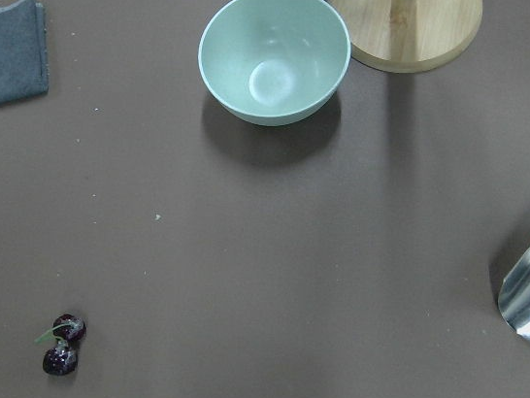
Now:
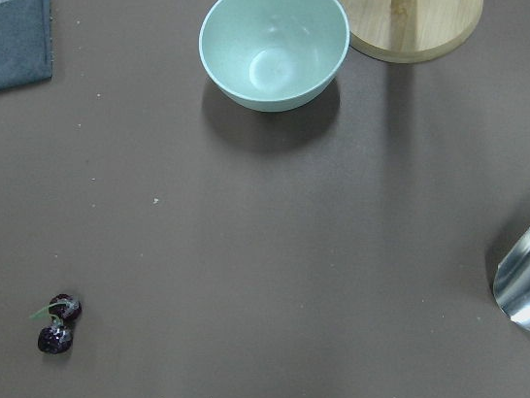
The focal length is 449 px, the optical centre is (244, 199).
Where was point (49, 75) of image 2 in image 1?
[45, 89]
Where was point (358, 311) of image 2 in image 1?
[364, 326]
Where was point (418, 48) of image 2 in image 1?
[419, 57]
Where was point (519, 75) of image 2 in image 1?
[520, 84]
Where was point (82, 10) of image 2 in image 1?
[77, 21]
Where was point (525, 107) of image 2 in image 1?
[527, 116]
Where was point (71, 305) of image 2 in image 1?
[75, 325]
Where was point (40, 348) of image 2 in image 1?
[45, 371]
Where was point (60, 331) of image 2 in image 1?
[65, 353]
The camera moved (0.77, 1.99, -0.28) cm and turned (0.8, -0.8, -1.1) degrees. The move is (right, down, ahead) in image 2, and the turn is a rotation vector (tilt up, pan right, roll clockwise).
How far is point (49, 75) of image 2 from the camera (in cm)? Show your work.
In image 1: (45, 89)
Lens distortion: small
With the camera's turn undone = (45, 89) rotated by (-0.8, 0.8, 1.1) degrees = (55, 93)
Disparity in y = 93 − 75 = 18 px
Pixels from centre = 93 − 199 = -106 px
Depth = (focal length × move down − pixels from centre × move ahead) / disparity = (449 × 1.99 − (-106) × (-0.28)) / 18 = (893.51 − 29.68) / 18 = 863.83 / 18 = 48.0 cm
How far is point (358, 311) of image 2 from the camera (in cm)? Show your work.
In image 1: (364, 326)
Lens distortion: small
With the camera's turn undone = (364, 326) rotated by (-0.8, 0.8, 1.1) degrees = (369, 336)
Disparity in y = 336 − 311 = 25 px
Pixels from centre = 336 − 199 = 137 px
Depth = (focal length × move down − pixels from centre × move ahead) / disparity = (449 × 1.99 − 137 × (-0.28)) / 25 = (893.51 − (-38.36)) / 25 = 931.87 / 25 = 37.3 cm
